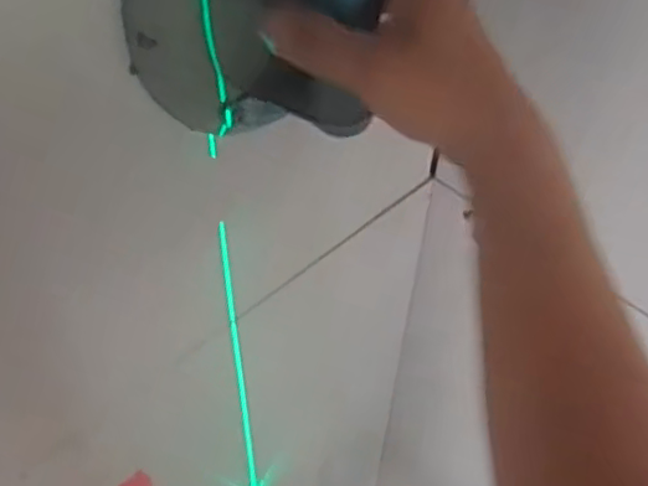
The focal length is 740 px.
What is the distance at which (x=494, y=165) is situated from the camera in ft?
1.223

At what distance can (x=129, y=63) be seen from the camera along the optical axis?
0.410 m

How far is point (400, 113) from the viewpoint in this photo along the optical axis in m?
0.381

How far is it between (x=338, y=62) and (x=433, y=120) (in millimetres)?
55

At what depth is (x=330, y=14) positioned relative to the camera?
1.246ft

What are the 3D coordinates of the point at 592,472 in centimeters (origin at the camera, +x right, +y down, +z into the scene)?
(12.3, 10.6, 33.7)

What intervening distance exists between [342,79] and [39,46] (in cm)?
15.1

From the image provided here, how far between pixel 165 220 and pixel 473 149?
219 mm

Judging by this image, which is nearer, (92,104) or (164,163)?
(92,104)

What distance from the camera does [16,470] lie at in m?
0.525

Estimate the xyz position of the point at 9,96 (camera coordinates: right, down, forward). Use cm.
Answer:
(-15.5, -7.2, 37.1)

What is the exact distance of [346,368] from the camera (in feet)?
3.210

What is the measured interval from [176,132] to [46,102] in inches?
3.69

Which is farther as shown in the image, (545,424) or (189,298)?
(189,298)

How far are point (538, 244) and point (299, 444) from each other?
0.712 m

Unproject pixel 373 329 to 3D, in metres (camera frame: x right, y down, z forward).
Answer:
(0.063, 0.112, 0.954)

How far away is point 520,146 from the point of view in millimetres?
368

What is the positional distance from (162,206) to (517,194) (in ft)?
0.761

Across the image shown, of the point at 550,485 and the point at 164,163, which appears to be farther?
the point at 164,163

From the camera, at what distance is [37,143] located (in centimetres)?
38.7

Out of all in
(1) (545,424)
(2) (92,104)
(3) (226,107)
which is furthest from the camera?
(3) (226,107)

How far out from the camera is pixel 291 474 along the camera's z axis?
1.025 meters

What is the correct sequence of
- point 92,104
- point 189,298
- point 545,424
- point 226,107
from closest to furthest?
point 545,424, point 92,104, point 226,107, point 189,298
